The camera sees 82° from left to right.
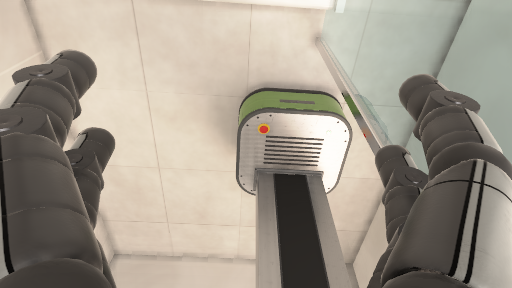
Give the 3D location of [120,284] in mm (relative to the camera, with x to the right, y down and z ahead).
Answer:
(-855, 886, 1856)

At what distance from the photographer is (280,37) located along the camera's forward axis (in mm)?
1181

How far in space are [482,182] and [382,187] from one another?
1.748 meters

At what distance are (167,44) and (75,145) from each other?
1.178 meters

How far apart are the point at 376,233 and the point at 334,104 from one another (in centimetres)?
94.8

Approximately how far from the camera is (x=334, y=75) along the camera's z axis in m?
0.900

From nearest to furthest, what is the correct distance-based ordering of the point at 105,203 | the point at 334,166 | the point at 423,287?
the point at 423,287, the point at 334,166, the point at 105,203

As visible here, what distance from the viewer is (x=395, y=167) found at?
132 millimetres

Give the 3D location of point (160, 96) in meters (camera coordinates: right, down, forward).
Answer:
(-0.433, -0.215, 1.333)

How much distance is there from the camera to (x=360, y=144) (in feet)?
4.884

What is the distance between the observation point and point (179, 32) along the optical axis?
117.0 cm

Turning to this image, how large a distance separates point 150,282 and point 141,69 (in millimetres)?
1367

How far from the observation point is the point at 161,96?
1.333 meters

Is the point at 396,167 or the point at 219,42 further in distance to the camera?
the point at 219,42

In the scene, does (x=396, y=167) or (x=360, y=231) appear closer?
(x=396, y=167)

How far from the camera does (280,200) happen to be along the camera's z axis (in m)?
1.118

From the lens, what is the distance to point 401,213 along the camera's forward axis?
0.357 feet

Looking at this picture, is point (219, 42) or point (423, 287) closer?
point (423, 287)

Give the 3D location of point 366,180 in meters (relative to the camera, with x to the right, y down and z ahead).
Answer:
(0.613, 0.202, 1.632)

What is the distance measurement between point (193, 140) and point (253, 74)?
1.512ft

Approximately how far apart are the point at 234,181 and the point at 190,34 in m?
0.806

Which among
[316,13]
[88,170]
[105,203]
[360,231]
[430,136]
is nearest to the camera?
[430,136]

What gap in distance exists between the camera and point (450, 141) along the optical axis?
0.083 metres
